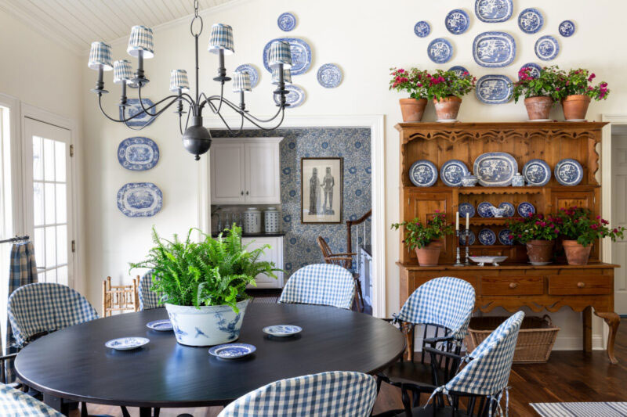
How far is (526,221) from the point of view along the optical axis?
416cm

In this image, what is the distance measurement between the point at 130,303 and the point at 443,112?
294 centimetres

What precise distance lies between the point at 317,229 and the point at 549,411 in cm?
457

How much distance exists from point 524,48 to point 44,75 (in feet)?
12.2

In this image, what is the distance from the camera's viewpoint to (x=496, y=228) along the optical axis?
4.37 meters

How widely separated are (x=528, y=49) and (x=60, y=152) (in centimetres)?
382

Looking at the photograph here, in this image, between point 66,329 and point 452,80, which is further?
point 452,80

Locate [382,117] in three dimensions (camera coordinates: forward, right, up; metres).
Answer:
(4.27, 0.57, 0.75)

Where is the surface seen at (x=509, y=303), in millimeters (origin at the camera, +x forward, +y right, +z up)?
(3971, 1501, -728)

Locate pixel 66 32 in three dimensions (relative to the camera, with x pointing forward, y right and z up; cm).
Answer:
(379, -181, 129)

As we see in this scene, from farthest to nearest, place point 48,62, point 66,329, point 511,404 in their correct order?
point 48,62
point 511,404
point 66,329

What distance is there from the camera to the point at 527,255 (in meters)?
4.30

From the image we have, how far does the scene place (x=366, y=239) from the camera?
726cm

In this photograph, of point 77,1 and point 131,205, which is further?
point 131,205

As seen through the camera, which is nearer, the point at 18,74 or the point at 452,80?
the point at 18,74

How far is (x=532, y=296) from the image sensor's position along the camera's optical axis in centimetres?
397

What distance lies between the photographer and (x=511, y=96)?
4281 millimetres

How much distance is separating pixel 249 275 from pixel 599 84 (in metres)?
3.43

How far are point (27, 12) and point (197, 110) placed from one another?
5.66 ft

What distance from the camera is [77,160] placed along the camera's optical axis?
13.8 ft

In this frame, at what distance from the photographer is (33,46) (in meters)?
3.49

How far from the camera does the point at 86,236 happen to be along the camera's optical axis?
4348 millimetres

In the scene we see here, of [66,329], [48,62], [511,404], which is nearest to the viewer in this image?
[66,329]
